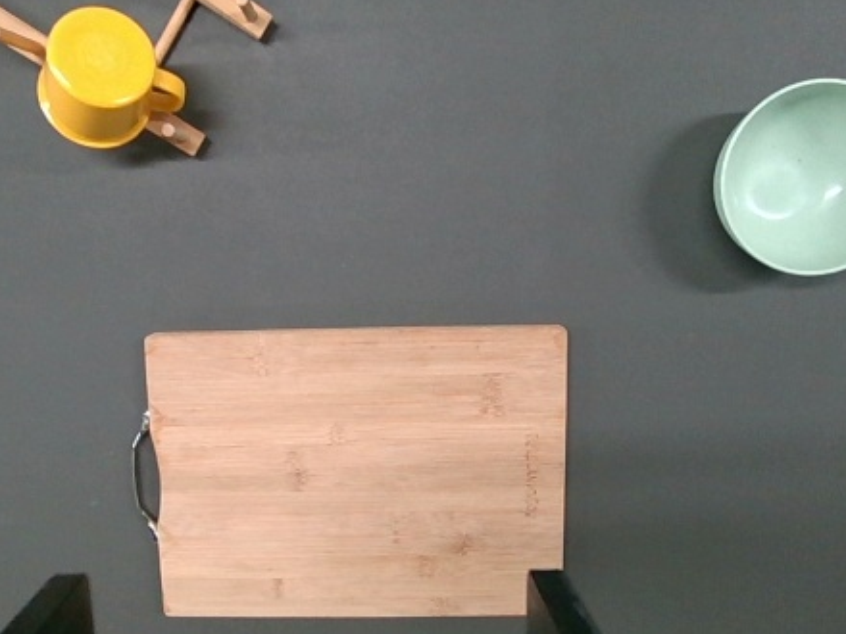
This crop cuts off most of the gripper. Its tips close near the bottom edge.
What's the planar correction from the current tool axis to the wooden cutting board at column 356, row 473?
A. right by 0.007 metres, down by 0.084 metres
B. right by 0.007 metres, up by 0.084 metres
A
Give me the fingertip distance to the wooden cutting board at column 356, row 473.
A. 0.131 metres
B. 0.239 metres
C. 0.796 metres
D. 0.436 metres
D
